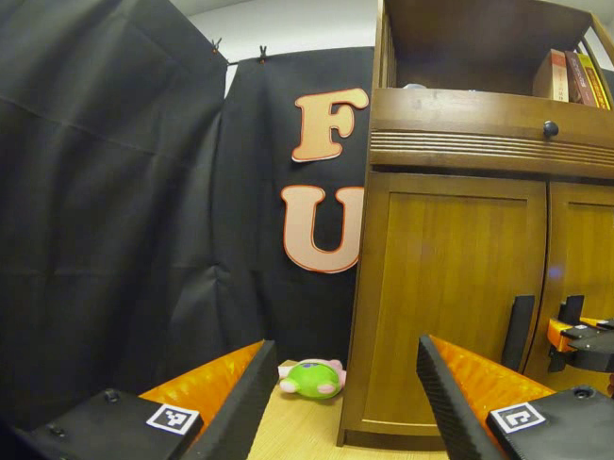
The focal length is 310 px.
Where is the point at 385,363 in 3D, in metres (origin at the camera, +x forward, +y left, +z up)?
(0.415, -0.113, -0.238)

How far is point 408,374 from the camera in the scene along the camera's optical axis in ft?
1.32

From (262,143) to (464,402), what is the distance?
115.0 cm

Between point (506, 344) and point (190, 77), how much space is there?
1218 mm

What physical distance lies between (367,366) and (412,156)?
372 millimetres

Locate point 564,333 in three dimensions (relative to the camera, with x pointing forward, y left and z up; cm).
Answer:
(26.6, -32.6, -16.8)

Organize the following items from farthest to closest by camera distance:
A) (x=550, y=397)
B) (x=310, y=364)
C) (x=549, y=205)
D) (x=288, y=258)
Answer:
(x=288, y=258)
(x=310, y=364)
(x=549, y=205)
(x=550, y=397)

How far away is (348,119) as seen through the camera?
38.19 inches

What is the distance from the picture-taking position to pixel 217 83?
3.599 ft

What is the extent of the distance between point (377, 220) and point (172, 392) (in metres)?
0.38

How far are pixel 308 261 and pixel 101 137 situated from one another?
757 millimetres

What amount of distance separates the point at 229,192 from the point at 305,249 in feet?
1.20

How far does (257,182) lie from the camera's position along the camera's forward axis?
1.11m

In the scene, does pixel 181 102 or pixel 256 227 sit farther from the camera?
pixel 256 227

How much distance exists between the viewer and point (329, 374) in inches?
27.57

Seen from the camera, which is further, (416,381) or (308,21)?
(308,21)

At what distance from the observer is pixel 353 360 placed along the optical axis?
43.2 cm

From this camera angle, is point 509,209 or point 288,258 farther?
point 288,258

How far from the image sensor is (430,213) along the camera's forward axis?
40.4 centimetres

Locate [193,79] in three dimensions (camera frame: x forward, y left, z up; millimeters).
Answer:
(924, 436, 606)

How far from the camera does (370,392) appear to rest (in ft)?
1.39

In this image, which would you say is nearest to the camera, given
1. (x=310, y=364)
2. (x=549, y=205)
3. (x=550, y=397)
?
(x=550, y=397)

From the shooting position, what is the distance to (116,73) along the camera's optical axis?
0.56m
